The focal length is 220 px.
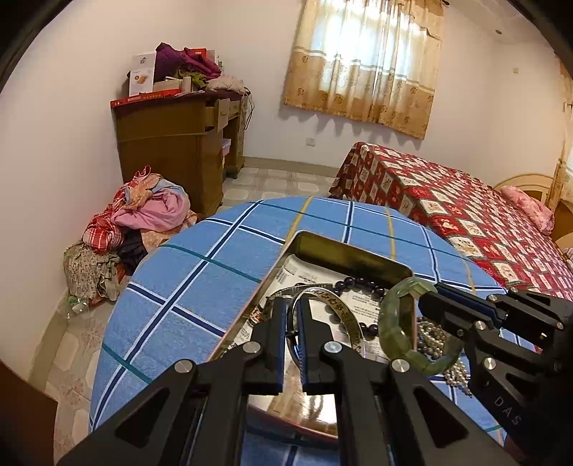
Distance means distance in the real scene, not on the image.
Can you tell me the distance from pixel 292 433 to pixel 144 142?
128.7 cm

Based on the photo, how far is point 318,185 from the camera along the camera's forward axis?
200.2 centimetres

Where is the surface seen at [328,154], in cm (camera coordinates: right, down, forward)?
(40.3, -94.2, 208.7)

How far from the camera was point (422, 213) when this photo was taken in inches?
22.17

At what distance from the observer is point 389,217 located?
0.391 meters

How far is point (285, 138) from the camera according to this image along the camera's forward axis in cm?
199.2

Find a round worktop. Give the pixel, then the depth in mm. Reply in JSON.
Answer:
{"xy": [201, 286], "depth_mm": 217}

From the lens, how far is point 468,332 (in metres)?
0.083

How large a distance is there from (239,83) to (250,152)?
91.9cm

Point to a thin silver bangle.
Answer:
[343,312]

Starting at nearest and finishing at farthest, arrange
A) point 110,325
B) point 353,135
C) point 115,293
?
1. point 110,325
2. point 115,293
3. point 353,135

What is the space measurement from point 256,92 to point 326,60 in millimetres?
721

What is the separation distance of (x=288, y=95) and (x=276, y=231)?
74.46 inches

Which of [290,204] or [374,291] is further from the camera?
[290,204]

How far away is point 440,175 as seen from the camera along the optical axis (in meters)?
0.963

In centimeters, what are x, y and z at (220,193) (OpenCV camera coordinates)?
(-46.2, -36.7, 141.5)

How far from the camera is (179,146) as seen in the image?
3.036ft

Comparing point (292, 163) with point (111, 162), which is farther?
point (292, 163)

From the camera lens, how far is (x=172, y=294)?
0.201 m
